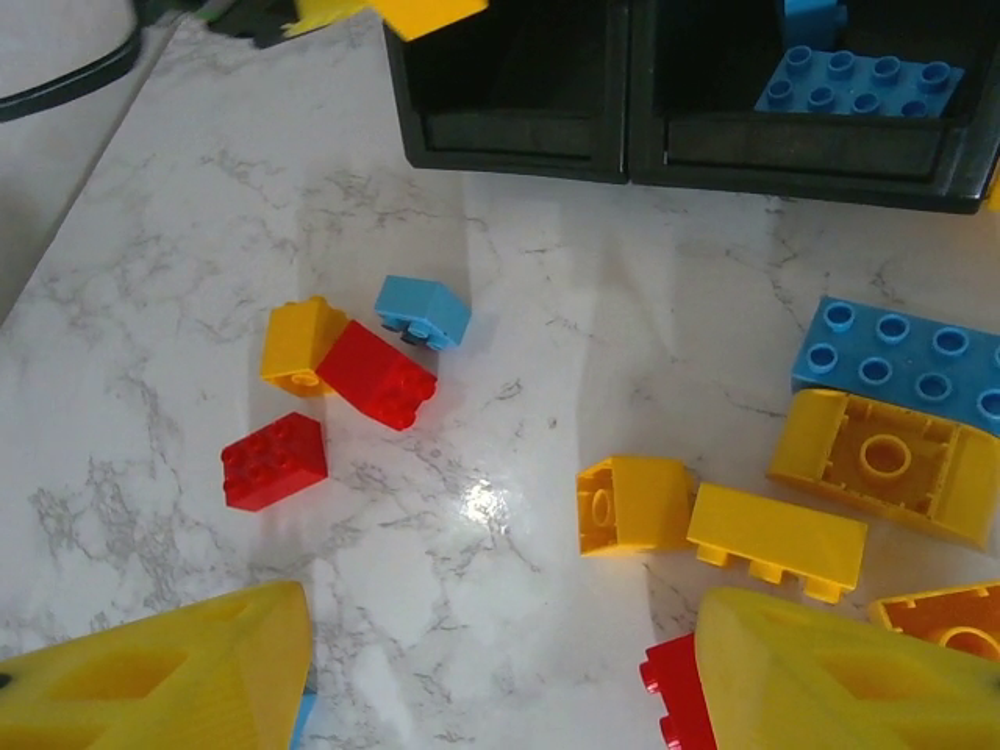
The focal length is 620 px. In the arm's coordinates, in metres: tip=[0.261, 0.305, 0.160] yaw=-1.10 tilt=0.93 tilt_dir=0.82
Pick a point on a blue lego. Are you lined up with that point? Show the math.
Blue lego: pixel (914, 363)
Where the gripper would land if it went straight down: (661, 639)
Gap right in the picture ≈ 0.086 m
Gap up in the picture ≈ 0.080 m
Picture right, in the arm's axes = (cos(yaw), sin(yaw)) = (cos(-1.10), sin(-1.10)) = (0.454, -0.891)
Picture up, in the arm's axes = (-sin(yaw), cos(yaw)) = (0.891, 0.454)
Move = gap right × picture right + gap up × picture up = 0.086 × (0.454, -0.891) + 0.080 × (0.891, 0.454) = (0.110, -0.040) m
Goal = tip + move = (0.261, 0.305) + (0.110, -0.040) = (0.371, 0.265) m
Length of the move = √(0.110² + (-0.040)²) = 0.117 m
Lined up (within 0.02 m)? 0.117 ≥ 0.02, so no
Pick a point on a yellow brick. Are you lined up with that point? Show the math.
Yellow brick: pixel (633, 499)
Where the gripper would land if it went straight down: (661, 639)
Gap right in the picture ≈ -0.005 m
Gap up in the picture ≈ 0.044 m
Picture right, in the arm's axes = (cos(yaw), sin(yaw)) = (cos(-1.10), sin(-1.10)) = (0.454, -0.891)
Picture up, in the arm's axes = (-sin(yaw), cos(yaw)) = (0.891, 0.454)
Move = gap right × picture right + gap up × picture up = -0.005 × (0.454, -0.891) + 0.044 × (0.891, 0.454) = (0.037, 0.024) m
Goal = tip + move = (0.261, 0.305) + (0.037, 0.024) = (0.298, 0.329) m
Length of the move = √(0.037² + 0.024²) = 0.044 m
Lined up (within 0.02 m)? 0.044 ≥ 0.02, so no
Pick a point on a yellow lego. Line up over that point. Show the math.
Yellow lego: pixel (807, 542)
Where the gripper would land if it went straight down: (661, 639)
Gap right in the picture ≈ 0.046 m
Gap up in the picture ≈ 0.026 m
Picture right, in the arm's axes = (cos(yaw), sin(yaw)) = (cos(-1.10), sin(-1.10)) = (0.454, -0.891)
Picture up, in the arm's axes = (-sin(yaw), cos(yaw)) = (0.891, 0.454)
Move = gap right × picture right + gap up × picture up = 0.046 × (0.454, -0.891) + 0.026 × (0.891, 0.454) = (0.044, -0.029) m
Goal = tip + move = (0.261, 0.305) + (0.044, -0.029) = (0.305, 0.276) m
Length of the move = √(0.044² + (-0.029)²) = 0.053 m
Lined up already (within 0.02 m)? 0.053 ≥ 0.02, so no
